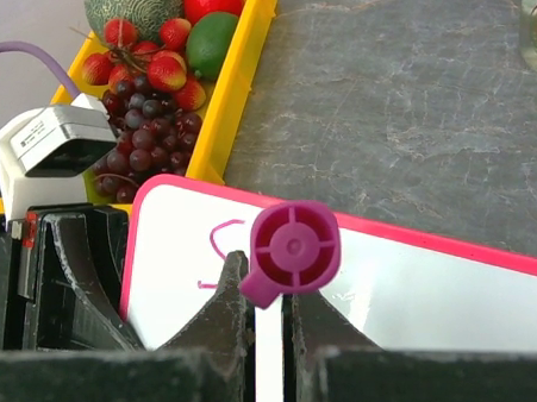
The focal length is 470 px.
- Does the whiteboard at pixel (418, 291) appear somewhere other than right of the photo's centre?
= no
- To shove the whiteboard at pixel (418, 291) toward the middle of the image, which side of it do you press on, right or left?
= right
